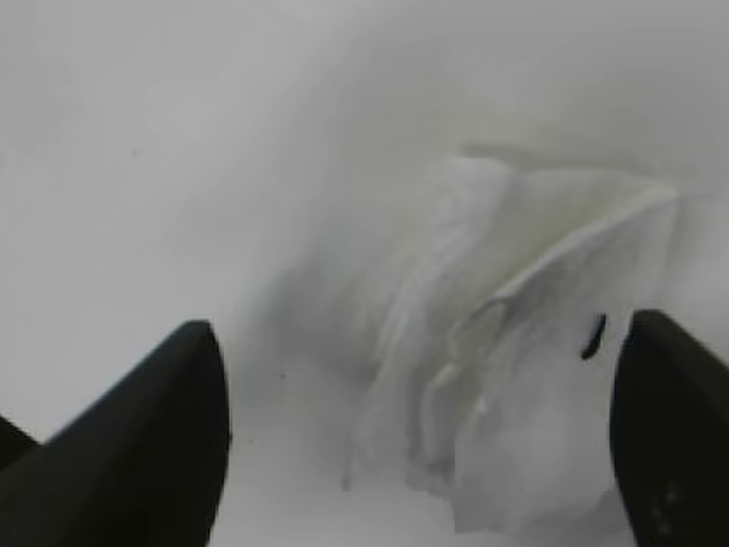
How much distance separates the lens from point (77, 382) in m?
0.167

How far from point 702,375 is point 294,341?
0.077m

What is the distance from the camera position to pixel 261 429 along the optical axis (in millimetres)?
164

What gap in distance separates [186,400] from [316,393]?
0.182 ft

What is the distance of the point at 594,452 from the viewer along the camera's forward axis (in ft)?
0.454

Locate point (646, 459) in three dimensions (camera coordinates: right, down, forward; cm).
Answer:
(3.5, 2.3, 10.7)

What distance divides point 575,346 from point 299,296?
0.159 ft

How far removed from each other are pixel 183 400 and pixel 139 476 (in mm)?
14

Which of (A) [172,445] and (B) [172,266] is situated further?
(B) [172,266]

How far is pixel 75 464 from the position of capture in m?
0.086

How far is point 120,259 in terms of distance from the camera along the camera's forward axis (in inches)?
6.09

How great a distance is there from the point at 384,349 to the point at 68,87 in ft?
0.223

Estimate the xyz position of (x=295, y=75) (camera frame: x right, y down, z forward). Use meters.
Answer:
(-0.011, -0.031, 0.134)

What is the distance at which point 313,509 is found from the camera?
0.169 m

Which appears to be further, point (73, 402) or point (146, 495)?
point (73, 402)

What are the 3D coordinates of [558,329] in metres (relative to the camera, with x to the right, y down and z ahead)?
(0.030, 0.009, 0.133)

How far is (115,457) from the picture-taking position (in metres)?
0.087

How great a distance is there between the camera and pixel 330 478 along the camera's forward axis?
165mm

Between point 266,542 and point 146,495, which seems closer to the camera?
point 146,495

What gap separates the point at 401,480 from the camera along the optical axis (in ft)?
0.530

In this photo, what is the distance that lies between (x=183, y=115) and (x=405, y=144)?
0.121 ft
